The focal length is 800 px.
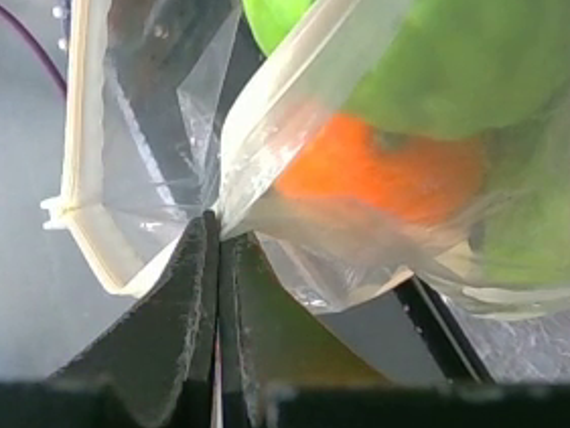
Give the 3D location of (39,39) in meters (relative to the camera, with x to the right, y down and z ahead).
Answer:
(-0.206, -0.146, 0.642)

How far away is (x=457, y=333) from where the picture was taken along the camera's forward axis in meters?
0.379

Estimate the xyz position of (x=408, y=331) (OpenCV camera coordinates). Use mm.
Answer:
(59, 56, 395)

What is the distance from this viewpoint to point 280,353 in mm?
87

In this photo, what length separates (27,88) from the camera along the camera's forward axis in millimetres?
666

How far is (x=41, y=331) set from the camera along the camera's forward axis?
667mm

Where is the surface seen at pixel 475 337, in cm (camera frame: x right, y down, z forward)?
(8.5, 5.4, 36.9)

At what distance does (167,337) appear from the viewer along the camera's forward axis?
9.1 centimetres

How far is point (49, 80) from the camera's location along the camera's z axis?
63.7cm

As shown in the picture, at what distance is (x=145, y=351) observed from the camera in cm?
8.7

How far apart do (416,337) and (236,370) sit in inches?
12.53

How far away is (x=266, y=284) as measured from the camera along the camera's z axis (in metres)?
0.110

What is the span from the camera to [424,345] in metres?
0.389

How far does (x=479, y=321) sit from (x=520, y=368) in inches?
1.03

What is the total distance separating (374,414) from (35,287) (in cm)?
67.6
